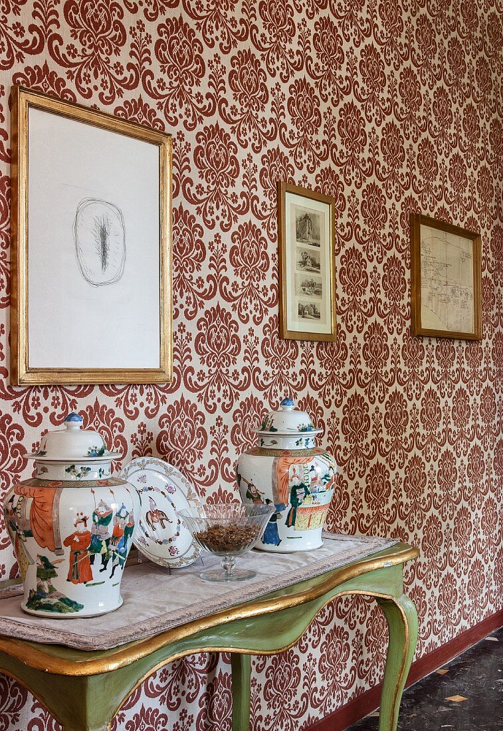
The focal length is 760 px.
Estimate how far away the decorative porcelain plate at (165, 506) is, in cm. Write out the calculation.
Edges: (153, 457), (177, 568)
Real size ≈ 26.8 cm
Apparent size = √((177 − 153)² + (568 − 457)²) = 114 px
Distance = focal length × real size ÷ apparent size = 760 × 26.8 ÷ 114 = 178.7 cm
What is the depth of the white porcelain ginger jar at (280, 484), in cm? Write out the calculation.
Edges: (268, 413), (312, 550)
Real size ≈ 37.1 cm
Apparent size = √((312 − 268)² + (550 − 413)²) = 144 px
Distance = focal length × real size ÷ apparent size = 760 × 37.1 ÷ 144 = 195.8 cm
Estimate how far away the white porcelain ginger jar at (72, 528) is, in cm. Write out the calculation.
Edges: (72, 412), (72, 618)
Real size ≈ 37.9 cm
Apparent size = 618 − 412 = 206 px
Distance = focal length × real size ÷ apparent size = 760 × 37.9 ÷ 206 = 139.8 cm
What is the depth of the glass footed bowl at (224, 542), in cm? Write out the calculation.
Edges: (180, 513), (275, 513)
Real size ≈ 21.4 cm
Apparent size = 275 − 180 = 95 px
Distance = focal length × real size ÷ apparent size = 760 × 21.4 ÷ 95 = 171.2 cm
